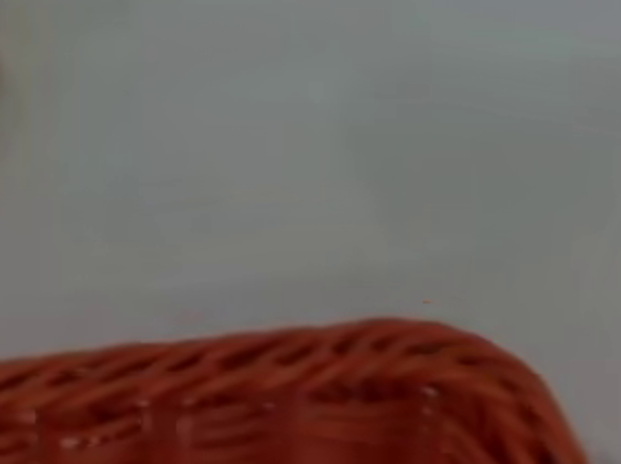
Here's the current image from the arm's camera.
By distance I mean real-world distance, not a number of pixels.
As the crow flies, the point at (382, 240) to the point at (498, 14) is 8.5 cm.
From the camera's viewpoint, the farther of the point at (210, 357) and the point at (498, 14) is the point at (498, 14).
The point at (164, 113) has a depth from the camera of 38.9 cm.
